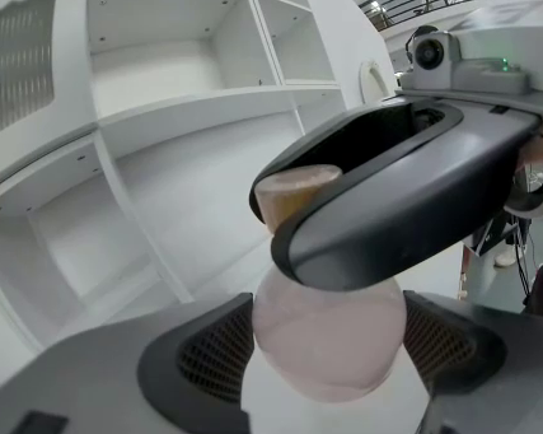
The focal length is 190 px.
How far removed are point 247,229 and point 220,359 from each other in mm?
652

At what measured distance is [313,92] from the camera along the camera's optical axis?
0.554 metres

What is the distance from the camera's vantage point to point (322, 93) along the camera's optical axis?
0.600 m

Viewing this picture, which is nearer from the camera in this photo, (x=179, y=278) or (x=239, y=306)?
(x=239, y=306)

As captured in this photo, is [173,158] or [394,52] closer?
[173,158]

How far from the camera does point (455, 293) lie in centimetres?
27.4

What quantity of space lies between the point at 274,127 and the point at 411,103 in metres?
0.724

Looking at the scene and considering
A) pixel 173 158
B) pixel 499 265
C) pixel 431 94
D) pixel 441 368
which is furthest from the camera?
pixel 499 265

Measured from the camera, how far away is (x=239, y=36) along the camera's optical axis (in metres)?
0.440

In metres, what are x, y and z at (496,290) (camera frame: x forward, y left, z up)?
(0.641, -1.321, -0.508)

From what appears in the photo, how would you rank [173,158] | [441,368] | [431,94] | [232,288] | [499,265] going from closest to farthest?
[441,368]
[431,94]
[173,158]
[232,288]
[499,265]

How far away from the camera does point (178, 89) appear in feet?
1.726

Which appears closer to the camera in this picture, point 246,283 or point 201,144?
point 201,144

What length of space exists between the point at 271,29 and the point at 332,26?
2.678ft

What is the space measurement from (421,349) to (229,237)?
2.125ft

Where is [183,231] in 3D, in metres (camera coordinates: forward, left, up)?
(0.584, 0.262, -0.043)

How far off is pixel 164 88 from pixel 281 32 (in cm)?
49.9

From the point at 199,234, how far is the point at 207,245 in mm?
43

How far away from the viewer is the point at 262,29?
0.391 meters

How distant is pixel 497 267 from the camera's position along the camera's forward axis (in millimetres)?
727

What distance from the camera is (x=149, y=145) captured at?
49.7 cm

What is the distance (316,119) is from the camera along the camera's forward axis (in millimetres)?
730

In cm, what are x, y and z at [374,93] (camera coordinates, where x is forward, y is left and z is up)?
(126.1, -80.5, 103.9)
